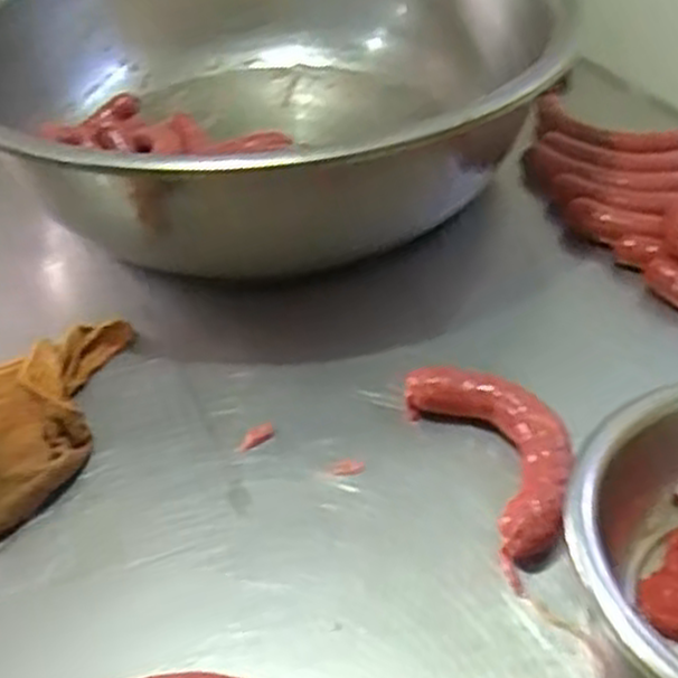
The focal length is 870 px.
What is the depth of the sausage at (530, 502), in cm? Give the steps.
Opposite edges: (426, 367), (540, 561)
True span ≈ 19.4 cm
Apparent span = √((540 - 426)² + (561 - 367)²) = 225 px
Depth = focal length × true span / apparent span = 870 × 19.4 / 225 = 75.0 cm
